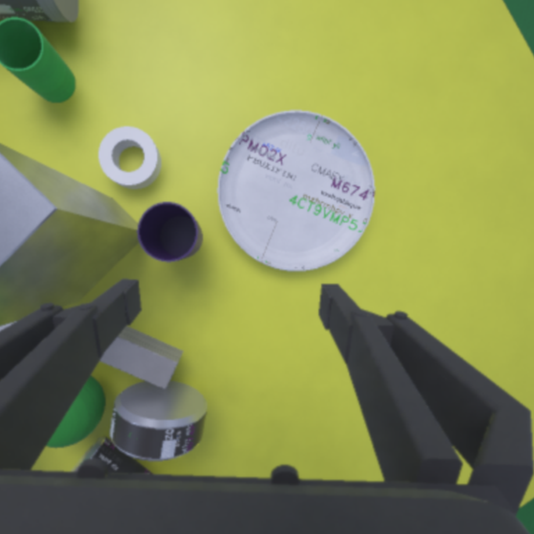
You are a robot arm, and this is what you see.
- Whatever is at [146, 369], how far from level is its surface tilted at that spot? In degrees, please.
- Approximately 0°
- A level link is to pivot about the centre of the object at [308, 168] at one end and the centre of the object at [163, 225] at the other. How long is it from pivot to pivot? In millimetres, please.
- Approximately 130 mm
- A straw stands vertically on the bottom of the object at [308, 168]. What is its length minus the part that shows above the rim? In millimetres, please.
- Approximately 11 mm
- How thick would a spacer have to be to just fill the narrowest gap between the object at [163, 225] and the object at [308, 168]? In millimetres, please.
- Approximately 24 mm
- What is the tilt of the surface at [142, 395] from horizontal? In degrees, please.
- Approximately 90°
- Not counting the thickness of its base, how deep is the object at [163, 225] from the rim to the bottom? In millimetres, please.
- Approximately 69 mm
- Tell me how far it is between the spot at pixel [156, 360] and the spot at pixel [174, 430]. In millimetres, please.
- Approximately 66 mm
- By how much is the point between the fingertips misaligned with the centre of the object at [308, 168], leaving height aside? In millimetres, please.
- Approximately 112 mm
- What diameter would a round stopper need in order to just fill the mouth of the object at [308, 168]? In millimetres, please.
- Approximately 161 mm
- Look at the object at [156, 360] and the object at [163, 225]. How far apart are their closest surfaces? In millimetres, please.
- Approximately 86 mm
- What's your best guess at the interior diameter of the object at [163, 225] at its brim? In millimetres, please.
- Approximately 47 mm
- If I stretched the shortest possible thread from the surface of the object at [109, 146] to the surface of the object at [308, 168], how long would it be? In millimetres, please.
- Approximately 63 mm
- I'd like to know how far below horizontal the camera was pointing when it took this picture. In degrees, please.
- Approximately 82°
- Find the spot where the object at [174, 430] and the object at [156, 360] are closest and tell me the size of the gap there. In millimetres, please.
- Approximately 5 mm
